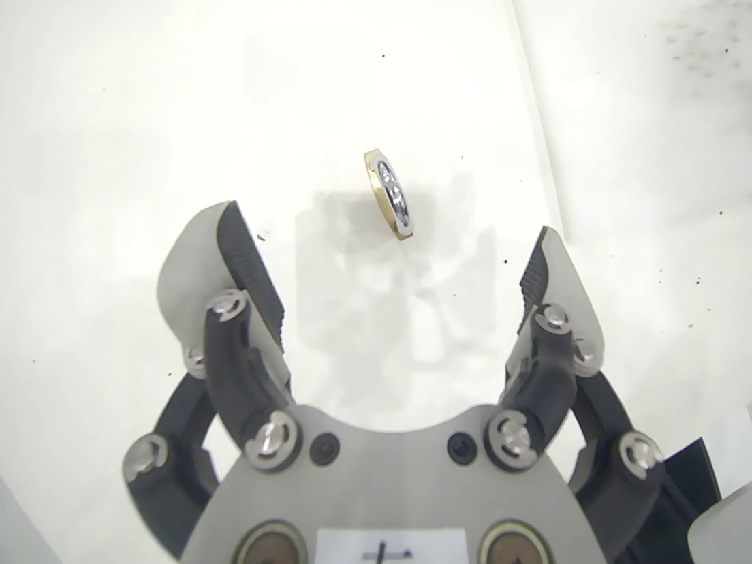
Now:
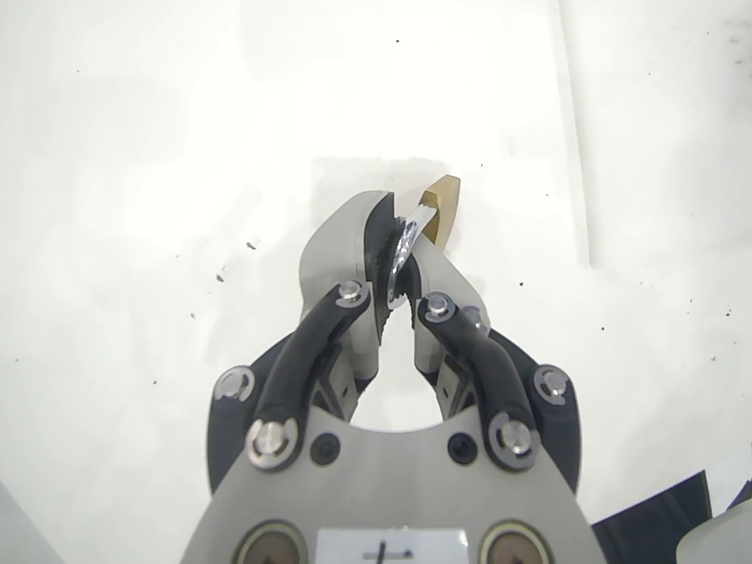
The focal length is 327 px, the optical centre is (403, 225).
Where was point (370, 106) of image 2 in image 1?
[362, 111]
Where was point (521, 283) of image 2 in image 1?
[505, 261]
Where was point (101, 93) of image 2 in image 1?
[124, 110]
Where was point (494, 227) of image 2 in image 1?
[477, 212]
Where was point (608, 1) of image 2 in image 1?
[558, 15]
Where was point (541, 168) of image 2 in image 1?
[514, 157]
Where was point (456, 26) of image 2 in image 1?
[432, 42]
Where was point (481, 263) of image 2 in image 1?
[469, 245]
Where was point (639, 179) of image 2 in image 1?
[600, 162]
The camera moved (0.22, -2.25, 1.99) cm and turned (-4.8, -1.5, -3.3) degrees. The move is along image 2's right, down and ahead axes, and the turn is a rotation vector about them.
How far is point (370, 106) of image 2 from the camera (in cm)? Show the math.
Match in image 1: (362, 111)
Lens distortion: small
Without the rotation = (362, 111) rotated by (4.8, 1.5, 3.3) degrees = (377, 78)
Disparity in y = 78 - 106 = -28 px
Pixels from centre = 78 - 225 = -147 px
Depth = (focal length * move down - pixels from centre * move ahead) / disparity = (327 * (-2.25) - (-147) * 1.99) / (-28) = (-735.75 - (-292.53)) / (-28) = -443.22 / (-28) = 15.8 cm
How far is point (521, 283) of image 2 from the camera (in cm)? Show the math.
Match in image 1: (505, 261)
Lens distortion: small
Without the rotation = (505, 261) rotated by (4.8, 1.5, 3.3) degrees = (512, 240)
Disparity in y = 240 - 283 = -43 px
Pixels from centre = 240 - 225 = 15 px
Depth = (focal length * move down - pixels from centre * move ahead) / disparity = (327 * (-2.25) - 15 * 1.99) / (-43) = (-735.75 - 29.85) / (-43) = -765.6 / (-43) = 17.8 cm
